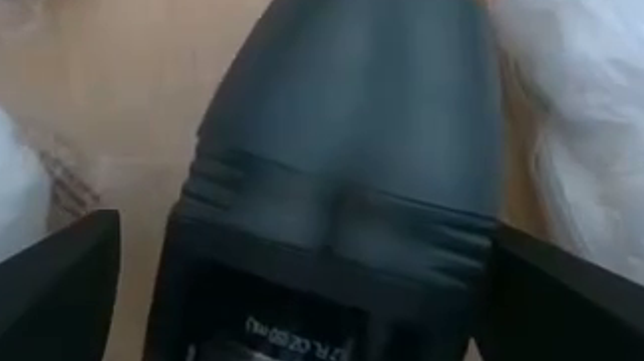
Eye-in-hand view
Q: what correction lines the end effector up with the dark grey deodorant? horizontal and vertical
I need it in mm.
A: right by 1, then up by 20
